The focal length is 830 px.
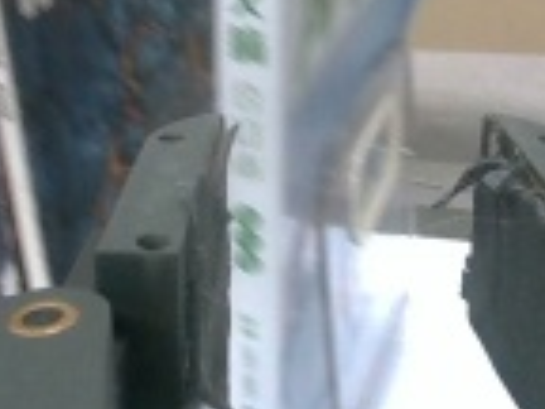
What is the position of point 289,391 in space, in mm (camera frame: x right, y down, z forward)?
(5, 58, 263)

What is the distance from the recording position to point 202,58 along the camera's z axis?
13.78 inches

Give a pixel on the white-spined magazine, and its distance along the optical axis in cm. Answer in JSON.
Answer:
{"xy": [312, 85], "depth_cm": 22.4}

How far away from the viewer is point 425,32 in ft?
5.29

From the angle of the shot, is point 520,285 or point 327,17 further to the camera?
point 327,17

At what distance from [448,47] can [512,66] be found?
0.80 meters

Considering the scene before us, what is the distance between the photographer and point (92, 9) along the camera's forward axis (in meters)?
0.26

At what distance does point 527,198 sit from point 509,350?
0.02 m

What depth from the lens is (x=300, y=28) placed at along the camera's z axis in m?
0.20

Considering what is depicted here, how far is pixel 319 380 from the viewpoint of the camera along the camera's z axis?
296 mm

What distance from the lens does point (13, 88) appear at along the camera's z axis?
228 mm

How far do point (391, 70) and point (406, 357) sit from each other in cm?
14.2

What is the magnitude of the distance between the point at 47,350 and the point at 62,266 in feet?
0.69

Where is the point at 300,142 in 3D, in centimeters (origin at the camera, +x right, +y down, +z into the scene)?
(0.8, -1.7, 22.4)

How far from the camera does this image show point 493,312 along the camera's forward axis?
96 mm

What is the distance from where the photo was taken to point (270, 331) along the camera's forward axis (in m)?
0.24
